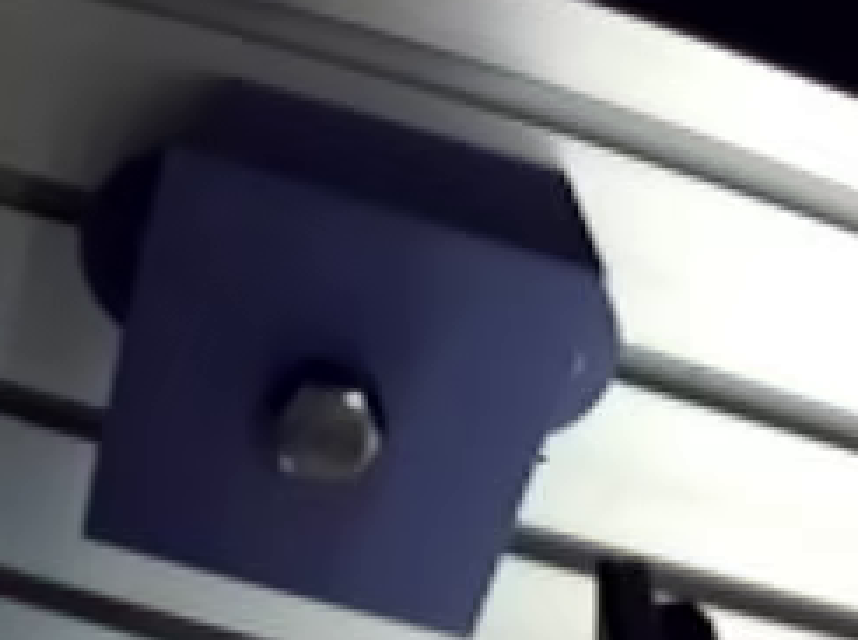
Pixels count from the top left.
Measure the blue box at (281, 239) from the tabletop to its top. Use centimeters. 7.1 cm
